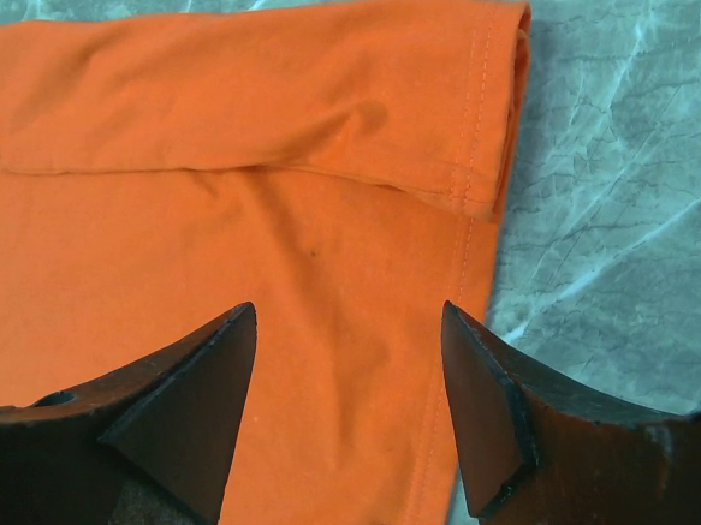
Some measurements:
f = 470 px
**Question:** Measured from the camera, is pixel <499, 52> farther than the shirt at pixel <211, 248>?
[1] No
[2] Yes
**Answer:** [1] No

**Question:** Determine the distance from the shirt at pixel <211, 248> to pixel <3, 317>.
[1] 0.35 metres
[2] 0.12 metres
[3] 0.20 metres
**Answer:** [3] 0.20 metres

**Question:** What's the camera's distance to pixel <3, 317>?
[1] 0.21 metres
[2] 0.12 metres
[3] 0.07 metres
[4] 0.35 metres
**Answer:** [4] 0.35 metres

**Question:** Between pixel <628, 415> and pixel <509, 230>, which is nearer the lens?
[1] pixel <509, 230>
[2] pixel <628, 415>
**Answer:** [2] pixel <628, 415>

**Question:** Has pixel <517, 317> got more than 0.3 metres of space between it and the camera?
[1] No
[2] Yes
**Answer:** [1] No

